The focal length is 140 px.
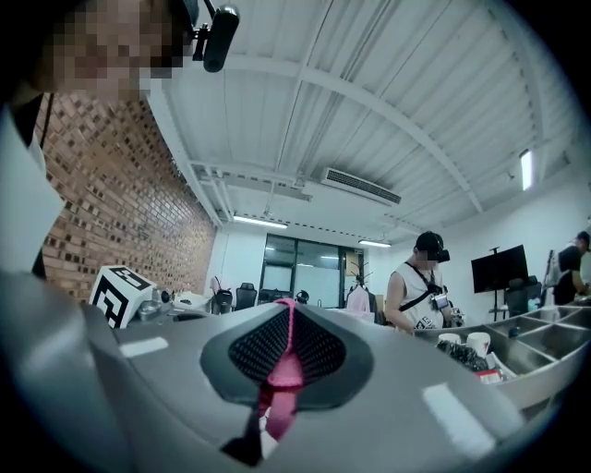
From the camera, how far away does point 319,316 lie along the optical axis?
85mm

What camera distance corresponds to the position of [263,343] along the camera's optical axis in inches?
2.78

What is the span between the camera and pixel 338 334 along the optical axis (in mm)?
63

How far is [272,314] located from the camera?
0.086 meters

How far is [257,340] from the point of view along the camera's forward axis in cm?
6.6

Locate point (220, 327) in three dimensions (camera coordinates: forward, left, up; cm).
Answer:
(6.1, 3.9, -5.3)

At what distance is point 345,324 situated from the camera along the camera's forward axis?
73 millimetres

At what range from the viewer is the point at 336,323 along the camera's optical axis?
0.243ft

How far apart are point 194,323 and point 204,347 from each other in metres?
0.021

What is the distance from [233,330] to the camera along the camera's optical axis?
6.1 centimetres

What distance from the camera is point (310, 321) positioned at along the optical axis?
0.277 feet

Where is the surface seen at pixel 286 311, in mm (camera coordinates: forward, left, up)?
(98, 6, -63)

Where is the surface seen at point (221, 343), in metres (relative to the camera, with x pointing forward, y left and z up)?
(0.049, 0.033, -0.052)
